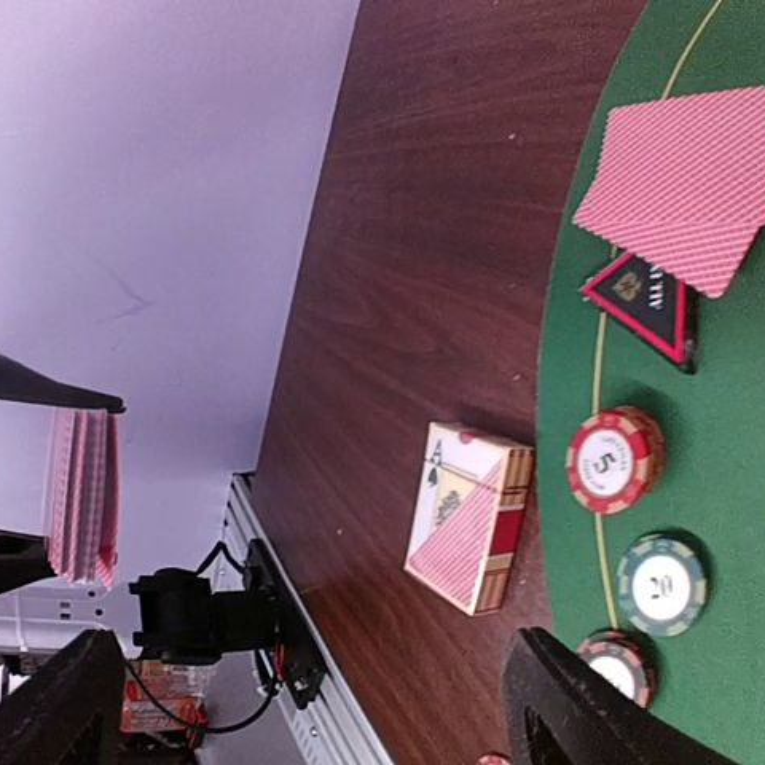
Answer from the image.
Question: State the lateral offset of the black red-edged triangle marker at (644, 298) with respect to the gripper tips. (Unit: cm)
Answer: 13.4 centimetres right

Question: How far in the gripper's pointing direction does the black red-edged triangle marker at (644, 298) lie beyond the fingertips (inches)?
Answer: 4.7 inches

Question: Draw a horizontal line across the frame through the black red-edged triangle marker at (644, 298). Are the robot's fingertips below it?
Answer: yes

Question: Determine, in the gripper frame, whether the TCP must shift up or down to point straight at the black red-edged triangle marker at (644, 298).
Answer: up

